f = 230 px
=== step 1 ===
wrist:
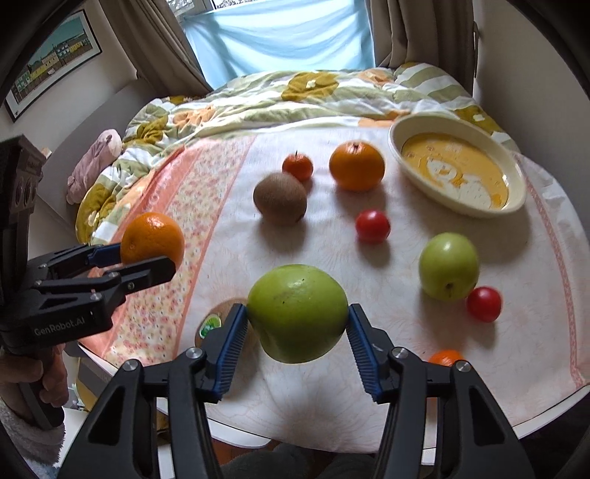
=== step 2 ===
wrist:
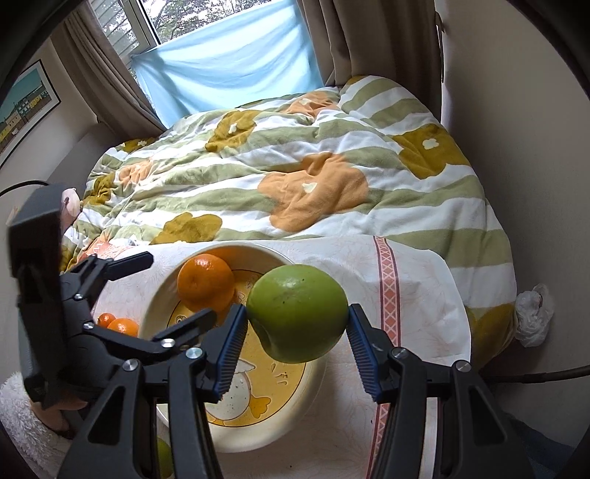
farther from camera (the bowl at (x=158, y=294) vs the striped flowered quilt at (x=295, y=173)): striped flowered quilt
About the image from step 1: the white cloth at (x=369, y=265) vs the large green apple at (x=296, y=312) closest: large green apple
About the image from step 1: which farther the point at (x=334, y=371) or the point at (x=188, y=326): point at (x=188, y=326)
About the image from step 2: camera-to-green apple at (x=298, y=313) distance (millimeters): 101
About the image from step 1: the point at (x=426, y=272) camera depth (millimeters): 151
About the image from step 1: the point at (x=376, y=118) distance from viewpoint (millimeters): 622
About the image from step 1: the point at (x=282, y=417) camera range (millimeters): 141
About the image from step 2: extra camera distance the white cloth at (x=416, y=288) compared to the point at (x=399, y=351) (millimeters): 105
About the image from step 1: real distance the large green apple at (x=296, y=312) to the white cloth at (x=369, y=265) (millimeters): 117
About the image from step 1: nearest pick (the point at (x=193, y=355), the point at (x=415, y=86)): point at (x=193, y=355)
